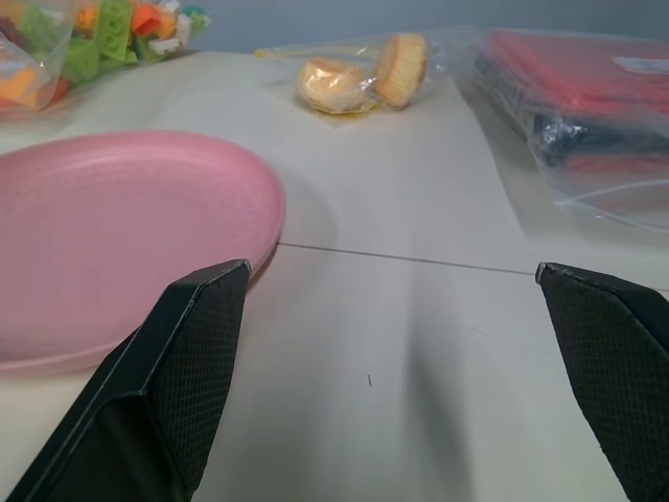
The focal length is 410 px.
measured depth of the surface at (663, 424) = 0.06 meters
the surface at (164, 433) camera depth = 0.06 meters
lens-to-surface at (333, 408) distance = 0.16 meters
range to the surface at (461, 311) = 0.20 meters
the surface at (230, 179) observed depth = 0.27 meters
